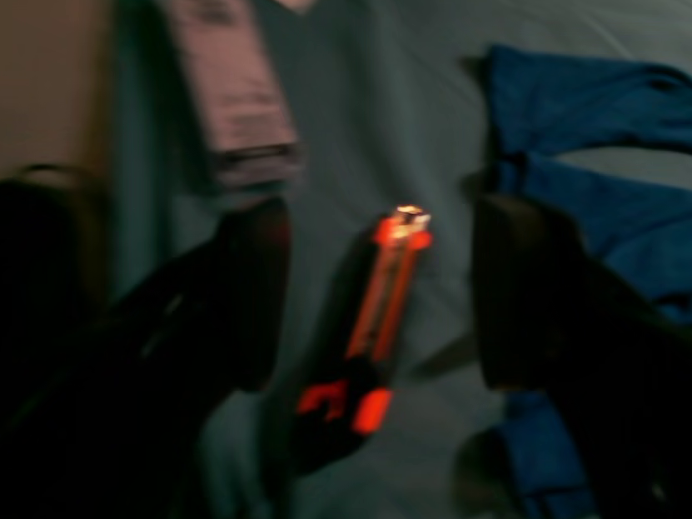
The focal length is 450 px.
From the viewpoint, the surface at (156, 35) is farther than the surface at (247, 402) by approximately 57 mm.
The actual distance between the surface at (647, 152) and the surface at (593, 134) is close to 57 mm.
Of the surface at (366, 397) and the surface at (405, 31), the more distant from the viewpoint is the surface at (405, 31).
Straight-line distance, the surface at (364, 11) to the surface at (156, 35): 146 mm.
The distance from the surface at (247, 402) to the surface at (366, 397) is 63 mm.
